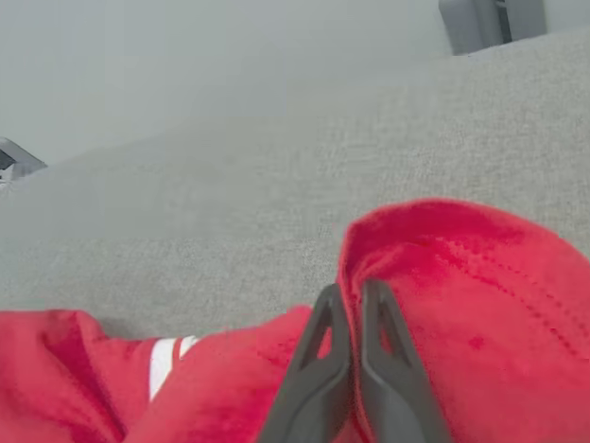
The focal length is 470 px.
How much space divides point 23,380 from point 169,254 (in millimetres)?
100

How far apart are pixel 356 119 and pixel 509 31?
39.0 centimetres

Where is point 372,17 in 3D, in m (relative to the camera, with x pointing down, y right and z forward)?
(-0.251, 0.095, 0.586)

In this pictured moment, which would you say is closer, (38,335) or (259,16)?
(38,335)

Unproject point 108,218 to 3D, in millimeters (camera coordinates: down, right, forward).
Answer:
(-2, -136, 357)

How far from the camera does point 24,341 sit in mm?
231

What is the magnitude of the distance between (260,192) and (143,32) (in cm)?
53.3

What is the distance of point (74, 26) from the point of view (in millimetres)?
736

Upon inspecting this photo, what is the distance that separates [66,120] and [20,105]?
0.09m

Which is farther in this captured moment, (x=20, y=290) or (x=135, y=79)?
(x=135, y=79)

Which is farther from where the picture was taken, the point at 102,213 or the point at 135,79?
the point at 135,79

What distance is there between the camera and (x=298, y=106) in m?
0.33

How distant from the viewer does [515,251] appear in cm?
12.9

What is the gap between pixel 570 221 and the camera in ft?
0.55

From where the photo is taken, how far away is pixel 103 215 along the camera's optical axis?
36.6 cm

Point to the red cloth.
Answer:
(499, 299)

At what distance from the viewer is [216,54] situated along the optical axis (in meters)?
0.71

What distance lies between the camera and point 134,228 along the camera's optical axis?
0.33m
